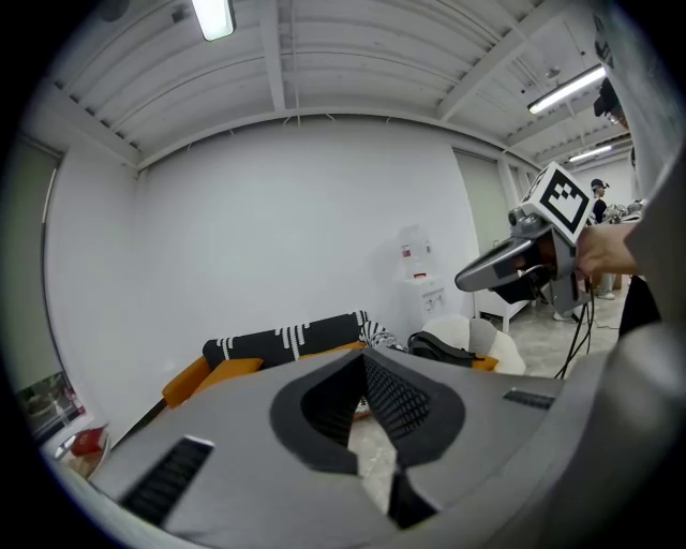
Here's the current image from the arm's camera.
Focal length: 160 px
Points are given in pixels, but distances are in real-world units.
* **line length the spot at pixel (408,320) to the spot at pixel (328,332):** 0.72 metres
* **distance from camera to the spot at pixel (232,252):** 1.16 metres
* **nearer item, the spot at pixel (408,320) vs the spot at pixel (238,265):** the spot at pixel (238,265)
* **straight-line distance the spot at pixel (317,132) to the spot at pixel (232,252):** 1.39 metres
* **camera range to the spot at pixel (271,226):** 1.23 metres
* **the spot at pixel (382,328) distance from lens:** 1.14 metres
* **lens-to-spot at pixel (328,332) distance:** 1.26 metres
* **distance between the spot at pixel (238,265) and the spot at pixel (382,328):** 1.25 metres
